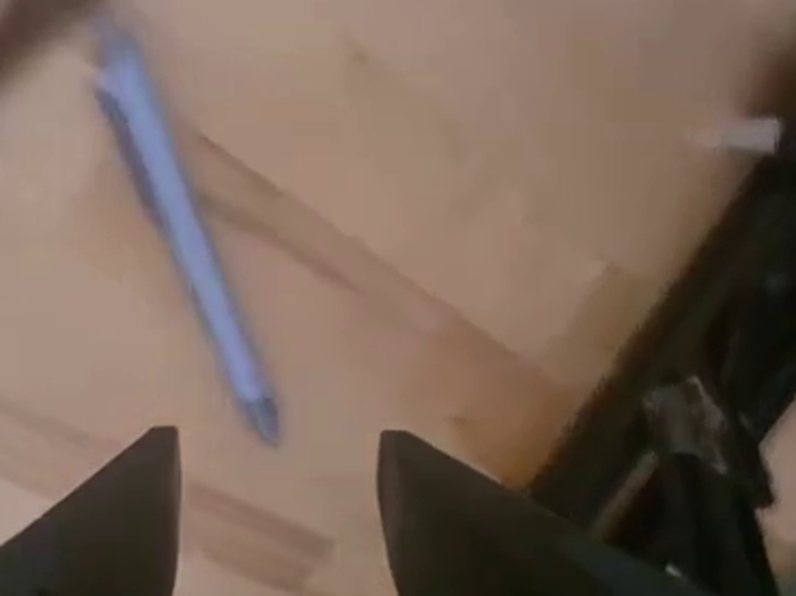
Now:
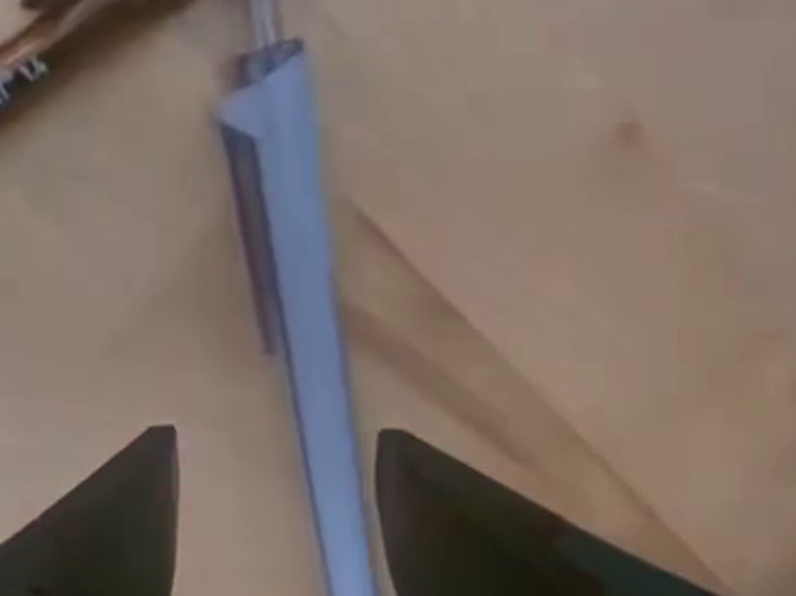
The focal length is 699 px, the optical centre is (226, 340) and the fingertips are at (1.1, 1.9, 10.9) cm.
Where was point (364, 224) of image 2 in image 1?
[199, 138]
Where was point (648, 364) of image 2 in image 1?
[418, 207]
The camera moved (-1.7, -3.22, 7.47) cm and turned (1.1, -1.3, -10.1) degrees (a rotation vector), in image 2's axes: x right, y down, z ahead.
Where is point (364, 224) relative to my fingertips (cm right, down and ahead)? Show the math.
Match in image 1: (199, 138)
Lens distortion: small
Without the rotation = (199, 138) rotated by (-1.1, 1.3, 10.1) degrees = (249, 152)
Parallax in x = 249 − 364 = -115 px
Pixels from centre = 249 − 226 = 23 px
Depth = (focal length × move right − pixels from centre × move ahead) / parallax = (699 × (-1.7) − 23 × 7.47) / (-115) = (-1188.3 − 171.81) / (-115) = -1360.11 / (-115) = 11.8 cm
Right of the camera = (x − centre x) × depth / focal length = (364 − 226) × 11.8 / 699 = 2.3 cm
Down from the camera = (y − centre y) × depth / focal length = (224 − 340) × 11.8 / 699 = -2.0 cm
Offset = (right, down, depth) − fingertips = (2.3, -2.0, 11.8) − (1.1, 1.9, 10.9) = (1.2, -3.9, 0.9) cm
If I closed now, would that point be between the fingertips? no
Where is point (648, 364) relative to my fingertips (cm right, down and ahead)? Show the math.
Match in image 1: (418, 207)
Lens distortion: small
Without the rotation = (418, 207) rotated by (-1.1, 1.3, 10.1) degrees = (454, 257)
Parallax in x = 454 − 648 = -194 px
Pixels from centre = 454 − 226 = 228 px
Depth = (focal length × move right − pixels from centre × move ahead) / parallax = (699 × (-1.7) − 228 × 7.47) / (-194) = (-1188.3 − 1703.16) / (-194) = -2891.46 / (-194) = 14.9 cm
Right of the camera = (x − centre x) × depth / focal length = (648 − 226) × 14.9 / 699 = 9.0 cm
Down from the camera = (y − centre y) × depth / focal length = (364 − 340) × 14.9 / 699 = 0.5 cm
Offset = (right, down, depth) − fingertips = (9.0, 0.5, 14.9) − (1.1, 1.9, 10.9) = (7.9, -1.4, 4.0) cm
If I closed now, would that point be between the fingertips? no
